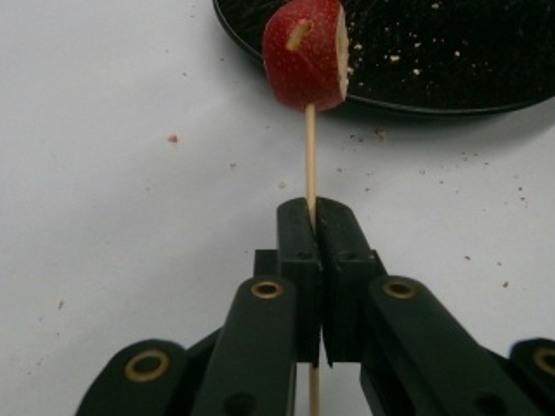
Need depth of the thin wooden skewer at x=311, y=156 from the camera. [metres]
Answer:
~0.100 metres
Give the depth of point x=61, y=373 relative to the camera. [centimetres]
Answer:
~11.7 centimetres
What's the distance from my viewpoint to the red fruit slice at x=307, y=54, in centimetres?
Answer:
~8.6 centimetres
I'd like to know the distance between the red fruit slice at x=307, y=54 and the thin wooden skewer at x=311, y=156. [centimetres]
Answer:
~2.6 centimetres
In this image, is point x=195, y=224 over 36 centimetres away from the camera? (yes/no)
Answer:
no
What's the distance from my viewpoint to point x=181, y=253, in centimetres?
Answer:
~14.2 centimetres
